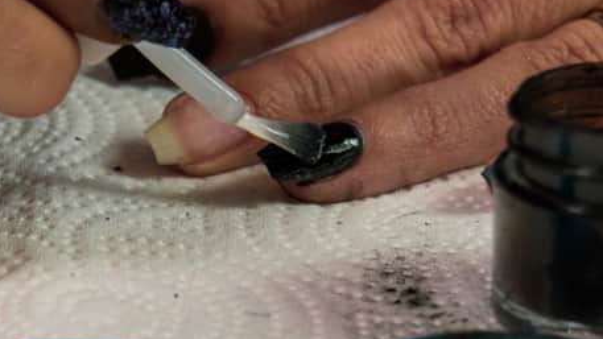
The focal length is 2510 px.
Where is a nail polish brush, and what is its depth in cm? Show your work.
Location: (234, 103)
Endpoints: (136, 44), (319, 156)
Size in the image = √((319 - 136)² + (156 - 44)²) = 215 px
Physical size ≈ 3.6 cm
Distance from the camera = focal length · physical size / size in the image = 2510 · 3.6 / 215 = 42.0 cm
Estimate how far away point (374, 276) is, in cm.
40.6
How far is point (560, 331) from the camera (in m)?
0.376
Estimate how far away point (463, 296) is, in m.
0.400
